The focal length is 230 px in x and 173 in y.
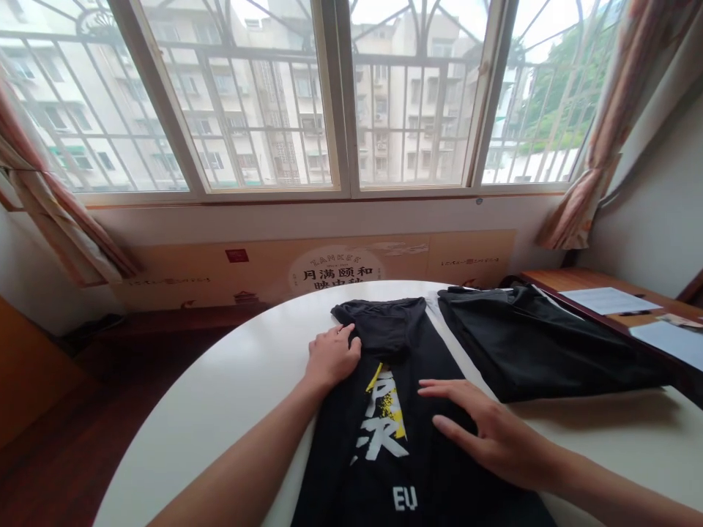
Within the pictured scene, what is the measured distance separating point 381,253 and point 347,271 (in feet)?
0.854

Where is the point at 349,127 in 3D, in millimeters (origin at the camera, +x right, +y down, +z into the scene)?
(-6, -845, 1105)

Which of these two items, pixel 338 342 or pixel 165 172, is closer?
pixel 338 342

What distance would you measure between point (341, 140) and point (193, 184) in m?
0.751

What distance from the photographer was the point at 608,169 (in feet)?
3.711

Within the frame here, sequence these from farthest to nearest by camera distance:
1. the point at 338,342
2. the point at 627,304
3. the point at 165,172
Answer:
1. the point at 165,172
2. the point at 627,304
3. the point at 338,342

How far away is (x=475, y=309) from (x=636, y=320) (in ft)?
3.139

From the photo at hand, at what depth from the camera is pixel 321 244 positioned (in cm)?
136.9

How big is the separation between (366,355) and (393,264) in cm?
110.1

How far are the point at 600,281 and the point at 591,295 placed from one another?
37.7 centimetres

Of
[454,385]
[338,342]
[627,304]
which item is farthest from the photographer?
[627,304]

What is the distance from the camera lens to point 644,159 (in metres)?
1.043

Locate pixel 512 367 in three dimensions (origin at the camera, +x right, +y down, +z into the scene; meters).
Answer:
(0.248, 0.214, 0.339)

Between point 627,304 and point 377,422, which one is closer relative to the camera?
point 377,422

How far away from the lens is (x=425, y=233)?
1438mm

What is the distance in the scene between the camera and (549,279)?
3.998 feet

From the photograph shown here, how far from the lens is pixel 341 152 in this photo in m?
1.162

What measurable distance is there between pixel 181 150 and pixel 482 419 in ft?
4.910

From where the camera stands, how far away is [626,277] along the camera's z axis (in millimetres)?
1195

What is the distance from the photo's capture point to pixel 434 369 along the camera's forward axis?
0.388 meters

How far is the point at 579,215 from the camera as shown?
50.05 inches

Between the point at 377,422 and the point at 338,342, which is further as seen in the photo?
the point at 338,342

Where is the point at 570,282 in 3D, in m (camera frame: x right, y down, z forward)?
(1.202, 0.140, 1.183)
